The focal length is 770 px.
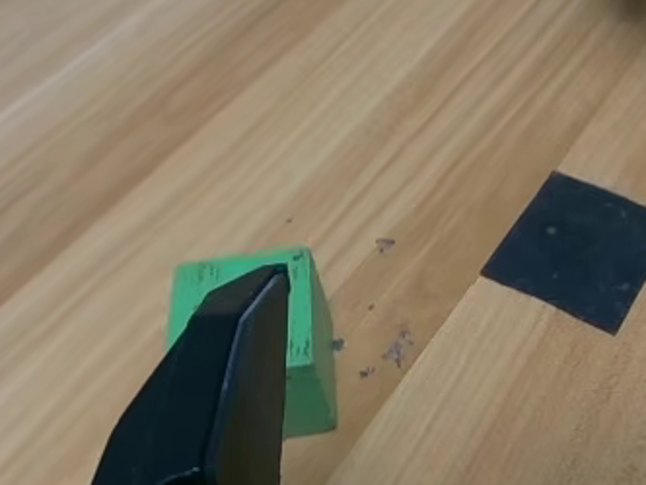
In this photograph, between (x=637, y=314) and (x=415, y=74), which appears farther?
(x=415, y=74)

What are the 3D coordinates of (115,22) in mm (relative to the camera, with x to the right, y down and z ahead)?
(-98, -106, 381)

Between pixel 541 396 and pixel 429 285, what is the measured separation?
0.175 feet

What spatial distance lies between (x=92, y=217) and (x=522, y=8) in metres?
0.203

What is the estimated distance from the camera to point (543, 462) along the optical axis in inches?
8.13

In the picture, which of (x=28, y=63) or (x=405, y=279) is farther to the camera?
(x=28, y=63)

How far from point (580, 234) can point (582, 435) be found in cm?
7.4

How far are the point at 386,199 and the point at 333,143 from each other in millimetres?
38

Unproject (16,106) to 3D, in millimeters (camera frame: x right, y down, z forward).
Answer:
(-132, -60, 351)

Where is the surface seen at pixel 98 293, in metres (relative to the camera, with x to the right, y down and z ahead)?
(-0.076, 0.017, 0.274)

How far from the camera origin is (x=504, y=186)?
0.896 ft

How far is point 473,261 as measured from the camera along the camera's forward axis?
0.834ft

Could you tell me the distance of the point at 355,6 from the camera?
35.8 centimetres

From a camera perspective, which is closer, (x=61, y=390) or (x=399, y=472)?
(x=399, y=472)

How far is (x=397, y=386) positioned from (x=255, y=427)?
13.6 centimetres

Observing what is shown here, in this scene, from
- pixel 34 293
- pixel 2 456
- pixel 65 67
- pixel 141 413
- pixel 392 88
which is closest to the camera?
pixel 141 413

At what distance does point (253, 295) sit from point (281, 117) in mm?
216

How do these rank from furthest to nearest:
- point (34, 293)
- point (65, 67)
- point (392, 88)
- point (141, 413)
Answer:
1. point (65, 67)
2. point (392, 88)
3. point (34, 293)
4. point (141, 413)

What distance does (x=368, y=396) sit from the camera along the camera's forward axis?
0.230 meters

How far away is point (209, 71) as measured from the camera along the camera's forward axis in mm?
344

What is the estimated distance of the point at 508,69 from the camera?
31.3 centimetres

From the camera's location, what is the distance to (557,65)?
0.309 m

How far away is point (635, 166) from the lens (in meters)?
0.268
